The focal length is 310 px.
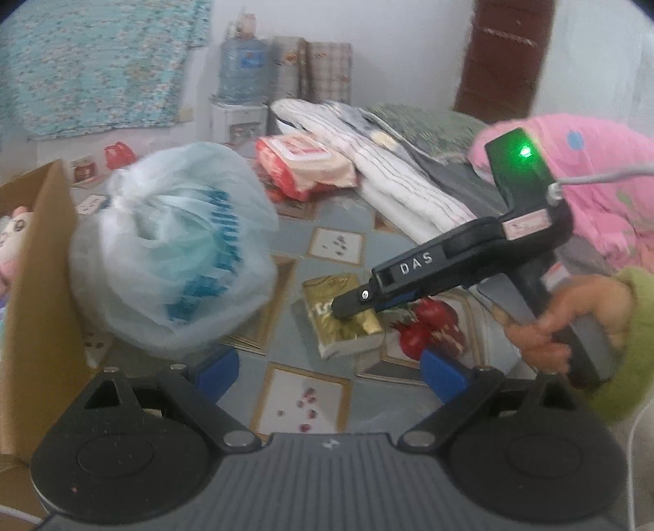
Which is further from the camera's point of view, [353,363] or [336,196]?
[336,196]

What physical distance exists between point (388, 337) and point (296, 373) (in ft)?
0.298

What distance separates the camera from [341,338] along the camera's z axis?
0.236m

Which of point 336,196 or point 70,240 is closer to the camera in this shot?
point 70,240

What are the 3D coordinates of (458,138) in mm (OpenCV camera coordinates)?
(313, -341, 640)

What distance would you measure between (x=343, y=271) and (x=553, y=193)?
0.228 meters

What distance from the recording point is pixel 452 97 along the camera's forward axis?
2.221m

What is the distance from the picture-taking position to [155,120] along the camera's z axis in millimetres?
1329

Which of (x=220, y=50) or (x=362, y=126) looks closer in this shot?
(x=362, y=126)

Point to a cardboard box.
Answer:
(36, 286)

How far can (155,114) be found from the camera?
51.31 inches

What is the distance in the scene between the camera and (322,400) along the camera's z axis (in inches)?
8.77

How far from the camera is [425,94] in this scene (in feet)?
6.738

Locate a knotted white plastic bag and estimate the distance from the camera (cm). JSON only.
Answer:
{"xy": [171, 249], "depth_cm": 20.7}

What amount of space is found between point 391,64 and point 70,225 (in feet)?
7.297

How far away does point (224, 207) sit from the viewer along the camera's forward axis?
250 millimetres

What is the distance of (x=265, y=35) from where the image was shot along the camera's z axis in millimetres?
1248

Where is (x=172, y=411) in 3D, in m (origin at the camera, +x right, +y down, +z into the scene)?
(-0.046, 0.039, 0.075)

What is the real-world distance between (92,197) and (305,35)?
1.605 metres
